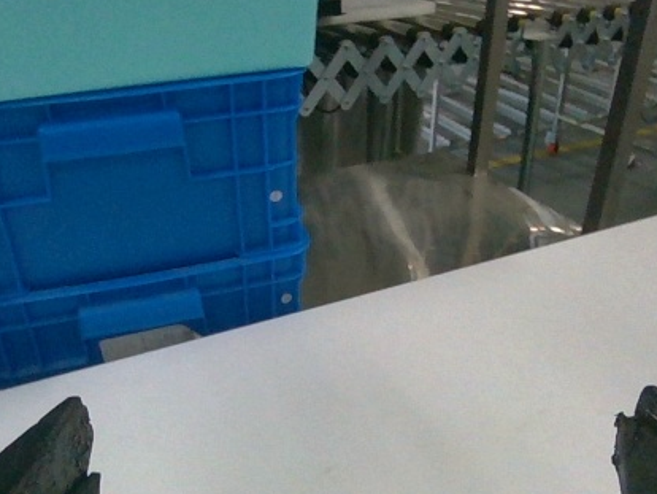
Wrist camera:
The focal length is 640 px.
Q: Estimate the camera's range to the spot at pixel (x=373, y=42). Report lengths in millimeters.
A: 1528 millimeters
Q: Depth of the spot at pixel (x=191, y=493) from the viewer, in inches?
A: 16.0 inches
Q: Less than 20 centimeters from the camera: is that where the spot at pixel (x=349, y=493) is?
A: no
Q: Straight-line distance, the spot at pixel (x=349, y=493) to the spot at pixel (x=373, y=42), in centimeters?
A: 129.3 centimeters
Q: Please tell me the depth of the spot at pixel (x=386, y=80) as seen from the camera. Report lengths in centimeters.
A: 159.1 centimeters
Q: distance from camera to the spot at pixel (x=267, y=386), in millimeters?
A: 500 millimeters
